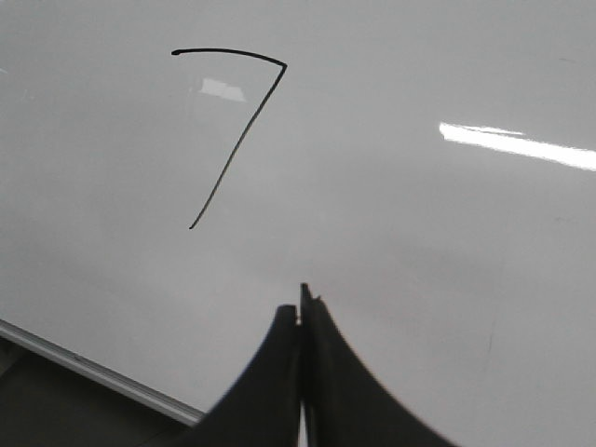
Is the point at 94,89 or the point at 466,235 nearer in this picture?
the point at 466,235

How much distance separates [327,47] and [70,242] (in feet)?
1.03

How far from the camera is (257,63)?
0.38 meters

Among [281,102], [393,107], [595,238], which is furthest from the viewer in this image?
[281,102]

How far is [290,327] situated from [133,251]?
1.211ft

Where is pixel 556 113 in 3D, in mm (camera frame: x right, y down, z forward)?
(171, -65, 302)

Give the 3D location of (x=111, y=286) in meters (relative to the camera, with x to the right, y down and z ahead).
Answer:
(-0.177, 0.071, 0.445)

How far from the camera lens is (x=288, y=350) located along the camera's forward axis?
0.09 m

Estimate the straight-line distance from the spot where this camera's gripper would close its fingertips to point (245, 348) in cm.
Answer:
28.6

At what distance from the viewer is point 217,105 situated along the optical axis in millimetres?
397

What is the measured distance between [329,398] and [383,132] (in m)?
0.29

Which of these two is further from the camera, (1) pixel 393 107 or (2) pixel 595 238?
(1) pixel 393 107

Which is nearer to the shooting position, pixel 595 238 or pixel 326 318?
pixel 326 318

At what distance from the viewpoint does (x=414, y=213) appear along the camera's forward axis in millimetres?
336

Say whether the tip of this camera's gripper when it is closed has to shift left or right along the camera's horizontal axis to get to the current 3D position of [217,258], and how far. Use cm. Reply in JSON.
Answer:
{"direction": "left", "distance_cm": 7.0}

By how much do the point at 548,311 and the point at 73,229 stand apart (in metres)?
0.42

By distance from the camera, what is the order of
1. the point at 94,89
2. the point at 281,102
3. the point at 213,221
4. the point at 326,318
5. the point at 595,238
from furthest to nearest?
the point at 94,89 > the point at 213,221 > the point at 281,102 > the point at 595,238 > the point at 326,318

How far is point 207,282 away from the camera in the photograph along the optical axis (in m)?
0.40

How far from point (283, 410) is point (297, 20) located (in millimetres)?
349

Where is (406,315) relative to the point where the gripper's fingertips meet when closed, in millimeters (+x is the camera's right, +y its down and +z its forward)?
(79, 43, 221)

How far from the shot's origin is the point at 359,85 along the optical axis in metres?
0.35

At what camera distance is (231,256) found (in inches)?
15.48

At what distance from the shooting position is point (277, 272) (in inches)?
14.80

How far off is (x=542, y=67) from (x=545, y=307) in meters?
0.16

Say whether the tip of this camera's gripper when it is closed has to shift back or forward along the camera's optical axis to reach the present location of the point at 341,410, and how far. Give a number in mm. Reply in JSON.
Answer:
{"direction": "back", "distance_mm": 47}

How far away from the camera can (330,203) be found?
36.0cm

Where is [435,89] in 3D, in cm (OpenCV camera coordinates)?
(10.0, -8.8, 32.9)
